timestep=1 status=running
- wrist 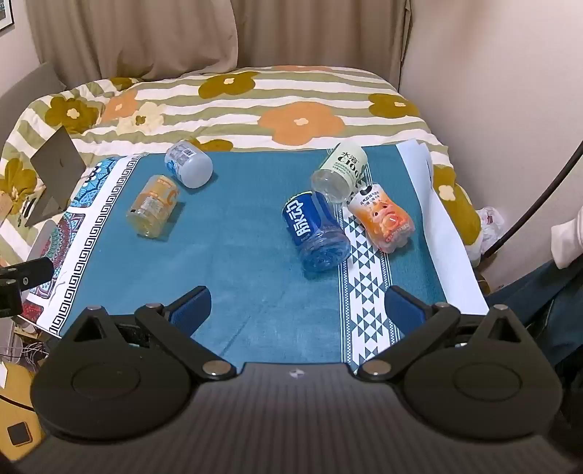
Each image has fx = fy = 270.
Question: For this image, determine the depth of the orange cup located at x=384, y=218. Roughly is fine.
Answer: 33 cm.

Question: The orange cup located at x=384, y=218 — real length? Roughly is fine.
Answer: 9 cm.

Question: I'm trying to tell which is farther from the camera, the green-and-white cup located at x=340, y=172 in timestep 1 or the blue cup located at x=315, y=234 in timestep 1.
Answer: The green-and-white cup.

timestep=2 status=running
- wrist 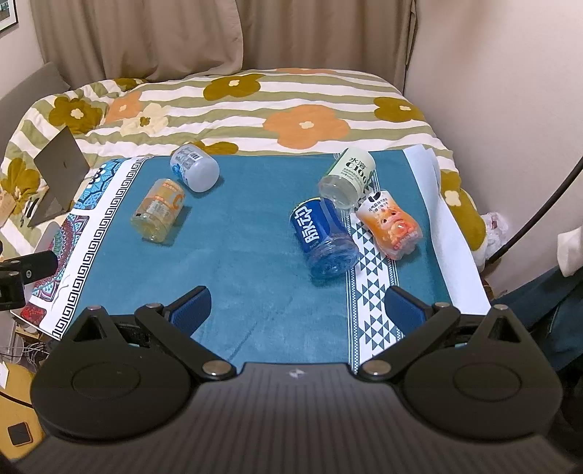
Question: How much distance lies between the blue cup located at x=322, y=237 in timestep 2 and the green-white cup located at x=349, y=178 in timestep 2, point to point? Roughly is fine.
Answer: 11 cm.

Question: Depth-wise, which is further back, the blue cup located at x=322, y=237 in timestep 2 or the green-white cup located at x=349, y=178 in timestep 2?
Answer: The green-white cup.

